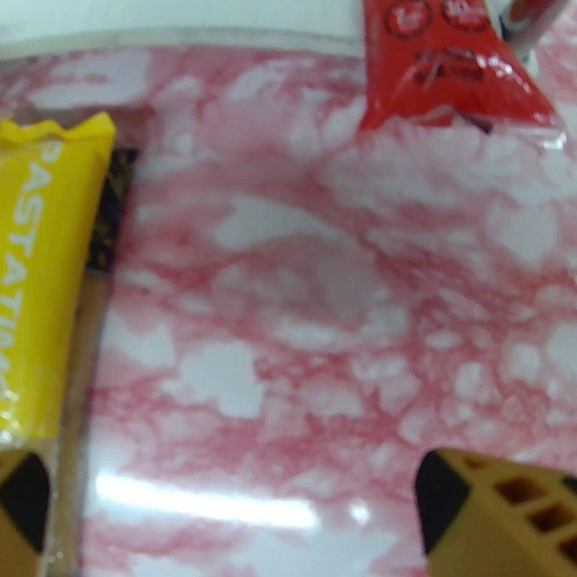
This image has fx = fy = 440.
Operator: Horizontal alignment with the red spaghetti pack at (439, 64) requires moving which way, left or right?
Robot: Right.
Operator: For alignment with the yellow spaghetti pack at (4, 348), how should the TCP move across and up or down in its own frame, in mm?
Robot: Left by 109 mm / down by 32 mm.
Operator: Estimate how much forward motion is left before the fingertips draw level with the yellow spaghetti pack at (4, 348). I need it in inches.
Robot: 3.5 in.
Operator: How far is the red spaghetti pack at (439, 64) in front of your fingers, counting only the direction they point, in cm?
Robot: 9.6 cm.
